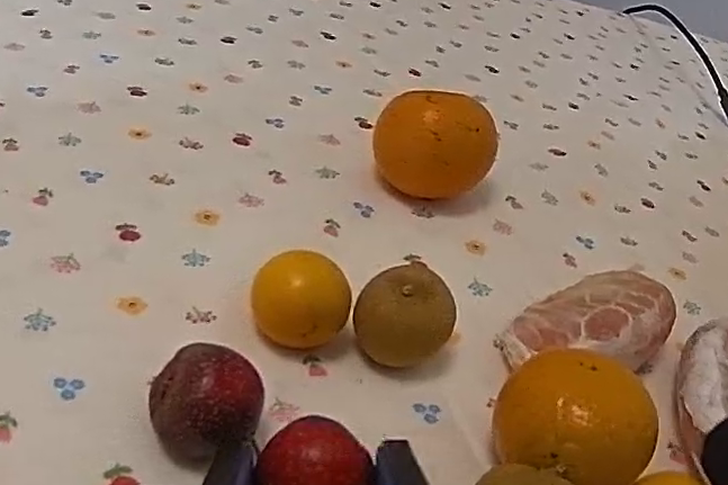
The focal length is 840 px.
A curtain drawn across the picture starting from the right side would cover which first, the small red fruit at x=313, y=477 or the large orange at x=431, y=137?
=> the large orange
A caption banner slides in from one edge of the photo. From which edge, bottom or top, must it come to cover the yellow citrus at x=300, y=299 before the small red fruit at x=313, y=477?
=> top
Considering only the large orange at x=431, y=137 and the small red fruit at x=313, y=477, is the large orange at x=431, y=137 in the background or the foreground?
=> the background
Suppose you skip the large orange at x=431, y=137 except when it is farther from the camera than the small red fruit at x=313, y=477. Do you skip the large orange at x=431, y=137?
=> no
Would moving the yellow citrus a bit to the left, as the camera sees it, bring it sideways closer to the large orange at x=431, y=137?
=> no
